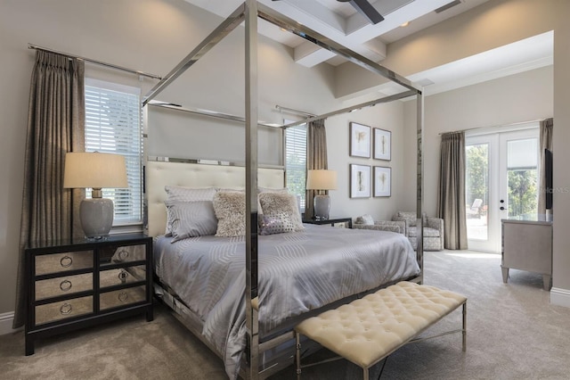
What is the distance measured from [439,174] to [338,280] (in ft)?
16.1

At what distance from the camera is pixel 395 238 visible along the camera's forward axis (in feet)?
8.71

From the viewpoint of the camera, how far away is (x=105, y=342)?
7.24 ft

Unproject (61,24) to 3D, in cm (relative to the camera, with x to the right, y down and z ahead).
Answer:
(-200, -147, 264)

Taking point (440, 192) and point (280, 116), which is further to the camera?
point (440, 192)

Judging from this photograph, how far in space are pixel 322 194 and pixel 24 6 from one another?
392cm

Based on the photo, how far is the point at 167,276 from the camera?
7.95 ft

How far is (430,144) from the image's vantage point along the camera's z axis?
6.15m

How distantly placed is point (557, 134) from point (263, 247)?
10.2 feet

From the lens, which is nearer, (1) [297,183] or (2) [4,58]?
(2) [4,58]

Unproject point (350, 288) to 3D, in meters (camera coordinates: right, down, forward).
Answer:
(0.46, 0.70, 2.10)

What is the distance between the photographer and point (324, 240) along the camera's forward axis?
244cm

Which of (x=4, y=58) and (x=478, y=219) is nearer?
(x=4, y=58)

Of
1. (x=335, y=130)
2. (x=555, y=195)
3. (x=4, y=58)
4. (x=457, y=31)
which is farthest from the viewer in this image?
(x=335, y=130)

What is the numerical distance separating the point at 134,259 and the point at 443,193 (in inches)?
218

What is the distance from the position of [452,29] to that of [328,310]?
12.7 feet

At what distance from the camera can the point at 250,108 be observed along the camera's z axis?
4.96 feet

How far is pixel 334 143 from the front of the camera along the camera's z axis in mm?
5223

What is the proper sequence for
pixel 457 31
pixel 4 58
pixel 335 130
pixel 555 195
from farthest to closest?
pixel 335 130 → pixel 457 31 → pixel 555 195 → pixel 4 58

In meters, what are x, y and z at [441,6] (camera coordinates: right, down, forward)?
(1.75, -2.05, 3.32)

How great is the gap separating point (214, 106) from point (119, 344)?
2644 mm

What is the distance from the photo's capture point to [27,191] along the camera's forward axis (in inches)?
93.6

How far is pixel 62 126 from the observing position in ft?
8.36
